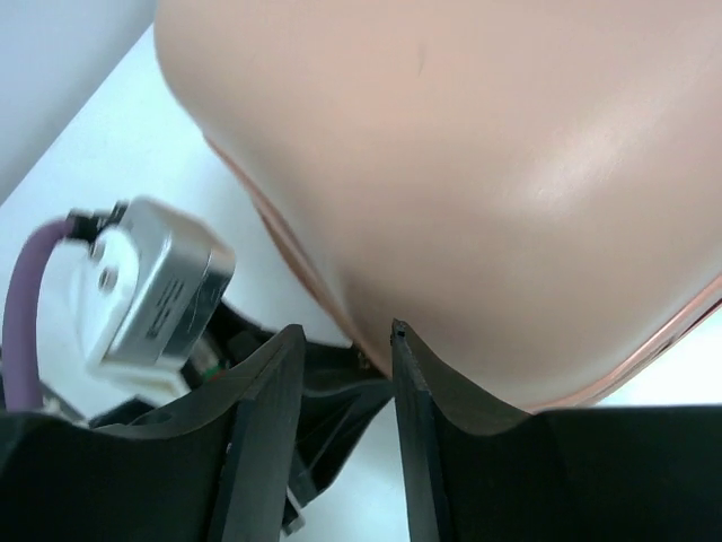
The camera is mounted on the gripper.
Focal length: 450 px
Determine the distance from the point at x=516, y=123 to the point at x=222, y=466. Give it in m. 0.147
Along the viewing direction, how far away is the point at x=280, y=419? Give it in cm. 10.8
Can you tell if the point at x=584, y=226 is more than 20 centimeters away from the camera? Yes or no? No
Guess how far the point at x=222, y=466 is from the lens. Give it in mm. 68
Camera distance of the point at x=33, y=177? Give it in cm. 59.9
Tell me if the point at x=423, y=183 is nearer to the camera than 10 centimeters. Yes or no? No
